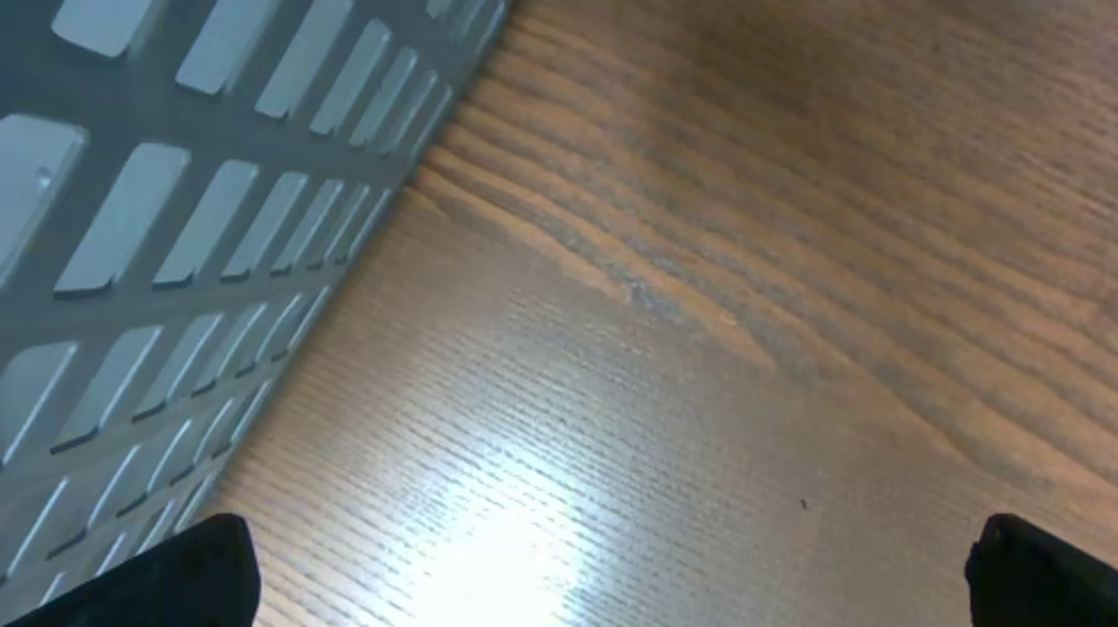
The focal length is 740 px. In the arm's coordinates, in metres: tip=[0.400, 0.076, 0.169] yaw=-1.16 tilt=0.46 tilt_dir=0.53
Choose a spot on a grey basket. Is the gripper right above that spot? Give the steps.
Grey basket: at (178, 57)
Spot straight below the gripper: (631, 388)
Gap right in the image ≈ -0.061 m
Gap up in the image ≈ 0.067 m
Image right, in the arm's axes = (cos(yaw), sin(yaw)) = (cos(-1.16), sin(-1.16)) = (0.399, -0.917)
Image up, in the arm's axes = (-sin(yaw), cos(yaw)) = (0.917, 0.399)
Move = gap right * image right + gap up * image up = -0.061 * (0.399, -0.917) + 0.067 * (0.917, 0.399) = (0.037, 0.083) m
Target = tip + move = (0.400, 0.076) + (0.037, 0.083) = (0.437, 0.159) m
Length of the move = sqrt(0.037^2 + 0.083^2) = 0.091 m
Lined up (within 0.02 m)? 0.091 >= 0.02, so no
